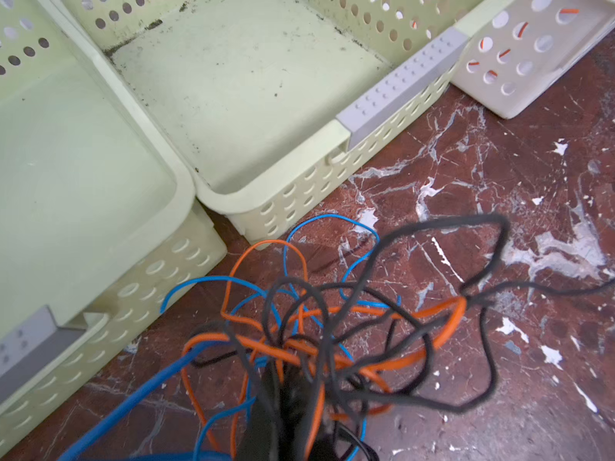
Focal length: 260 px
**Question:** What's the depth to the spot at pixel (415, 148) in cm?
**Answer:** The depth of the spot at pixel (415, 148) is 21 centimeters.

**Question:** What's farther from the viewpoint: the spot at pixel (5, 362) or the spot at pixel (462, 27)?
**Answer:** Of the spot at pixel (5, 362) and the spot at pixel (462, 27), the one sitting further away is the spot at pixel (462, 27).

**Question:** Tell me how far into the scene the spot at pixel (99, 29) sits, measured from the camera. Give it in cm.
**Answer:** The camera sees the spot at pixel (99, 29) at a depth of 23 centimeters.

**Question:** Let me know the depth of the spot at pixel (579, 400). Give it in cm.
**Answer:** The range from the camera to the spot at pixel (579, 400) is 15 centimeters.

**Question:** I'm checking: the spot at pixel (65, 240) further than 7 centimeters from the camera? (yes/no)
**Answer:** yes

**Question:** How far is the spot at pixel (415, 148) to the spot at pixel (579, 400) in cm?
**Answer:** From the spot at pixel (415, 148) to the spot at pixel (579, 400) it is 17 centimeters.

